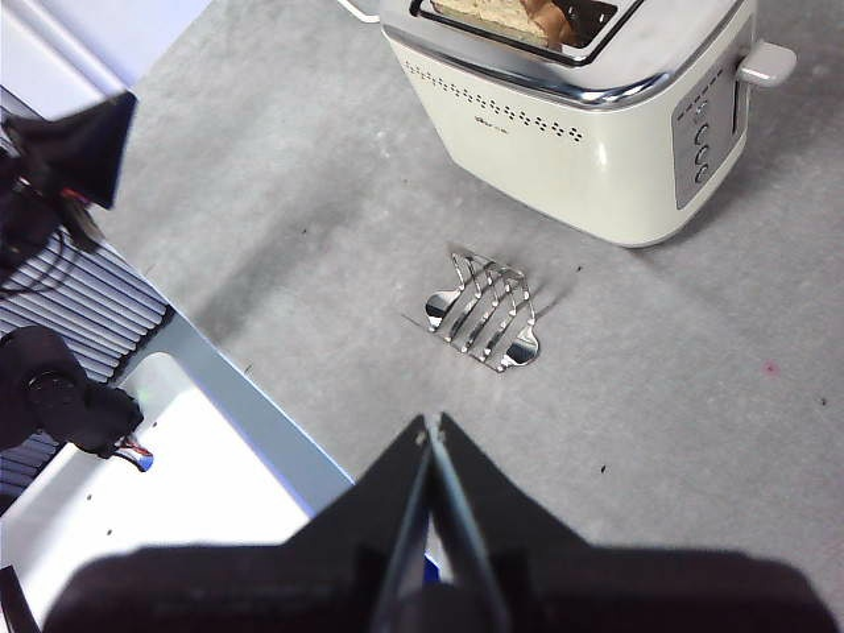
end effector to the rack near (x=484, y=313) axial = 36.4 cm
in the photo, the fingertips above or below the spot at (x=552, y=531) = Above
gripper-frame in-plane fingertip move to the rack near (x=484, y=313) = Right: 4.4 cm / down: 10.9 cm
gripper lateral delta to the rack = Right: 4.4 cm
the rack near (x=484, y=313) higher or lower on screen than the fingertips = Higher
